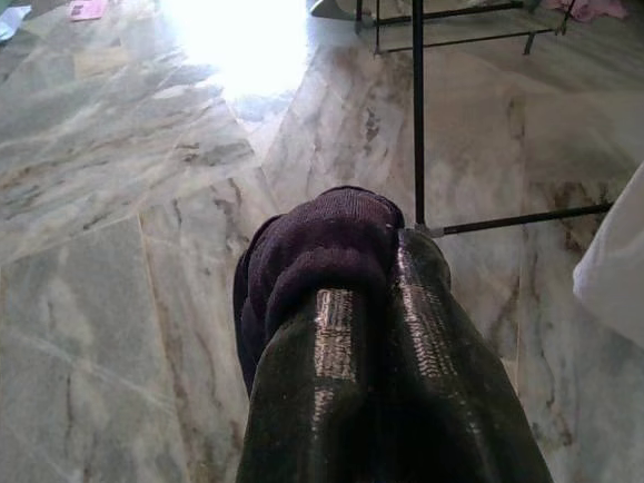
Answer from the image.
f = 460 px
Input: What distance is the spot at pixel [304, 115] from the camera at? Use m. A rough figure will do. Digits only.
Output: 1.17
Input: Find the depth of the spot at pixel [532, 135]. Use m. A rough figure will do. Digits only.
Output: 1.07
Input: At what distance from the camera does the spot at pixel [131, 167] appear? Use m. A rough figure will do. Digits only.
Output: 1.12
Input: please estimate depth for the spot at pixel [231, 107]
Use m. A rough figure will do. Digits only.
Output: 1.21
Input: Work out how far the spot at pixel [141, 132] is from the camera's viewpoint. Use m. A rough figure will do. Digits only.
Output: 1.19
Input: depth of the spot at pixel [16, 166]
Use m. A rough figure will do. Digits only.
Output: 1.15
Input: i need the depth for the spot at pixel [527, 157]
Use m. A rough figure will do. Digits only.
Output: 1.03
